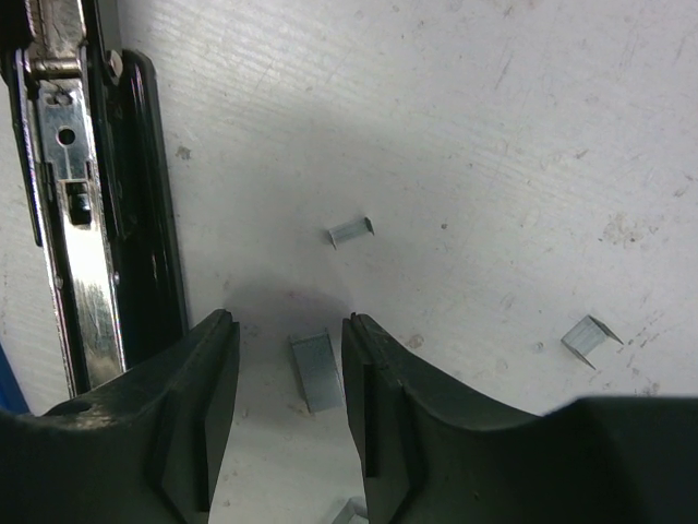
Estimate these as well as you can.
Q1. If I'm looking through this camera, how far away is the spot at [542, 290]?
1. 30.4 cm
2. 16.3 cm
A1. 2

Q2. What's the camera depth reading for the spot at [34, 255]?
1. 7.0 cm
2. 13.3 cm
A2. 2

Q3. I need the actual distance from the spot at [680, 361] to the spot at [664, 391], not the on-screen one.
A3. 1.2 cm

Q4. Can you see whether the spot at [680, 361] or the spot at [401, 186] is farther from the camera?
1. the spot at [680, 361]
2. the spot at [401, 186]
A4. 1

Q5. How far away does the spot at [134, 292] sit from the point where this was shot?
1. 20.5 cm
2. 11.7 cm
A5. 2

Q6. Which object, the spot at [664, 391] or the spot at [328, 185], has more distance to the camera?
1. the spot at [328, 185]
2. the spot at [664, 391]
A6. 2

